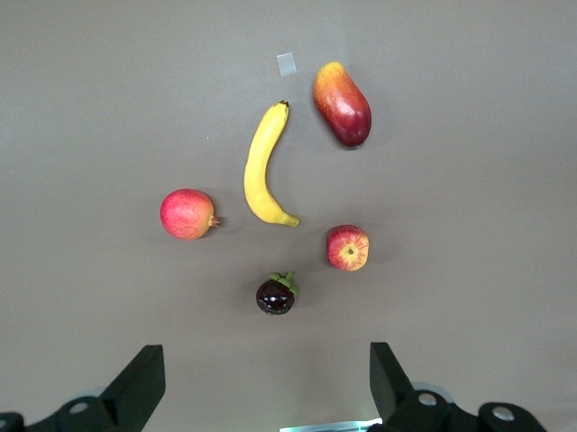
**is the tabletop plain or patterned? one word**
Plain

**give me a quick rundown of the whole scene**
Five pieces of produce, real or fake, are spread out on a plain grey surface: a mango, a banana, a pomegranate, an apple and a dark purple round one with a green cap. A small pale square patch is stuck near the top. Two black gripper fingers come in from the bottom corners, holding nothing.

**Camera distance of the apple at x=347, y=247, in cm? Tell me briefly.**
Looks like 51.0 cm.

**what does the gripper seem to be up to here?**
Getting ready to pick up fruit

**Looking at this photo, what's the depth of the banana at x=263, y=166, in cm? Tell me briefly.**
About 51.5 cm.

